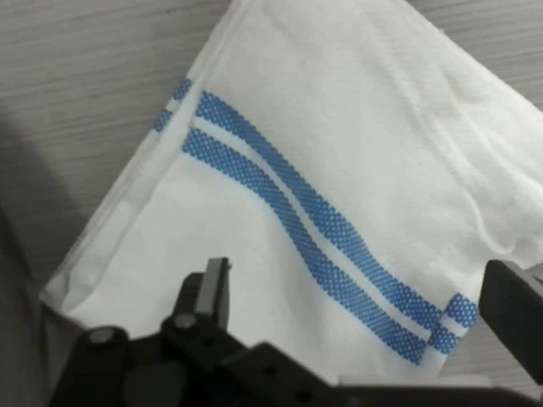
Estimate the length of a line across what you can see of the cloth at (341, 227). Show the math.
Actual size ≈ 14.8 cm
Endpoints: (163, 112), (477, 315)
Size in pixels = √((477 - 163)² + (315 - 112)²) = 374 px
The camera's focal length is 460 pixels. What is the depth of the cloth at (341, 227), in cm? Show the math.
Depth = focal length × actual size / size in pixels = 460 × 14.8 / 374 = 18.2 cm
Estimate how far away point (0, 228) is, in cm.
16.6
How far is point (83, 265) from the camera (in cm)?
19.5
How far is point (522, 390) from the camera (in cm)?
20.6
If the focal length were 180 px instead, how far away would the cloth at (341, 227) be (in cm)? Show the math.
Depth = focal length × actual size / size in pixels = 180 × 14.8 / 374 = 7.1 cm
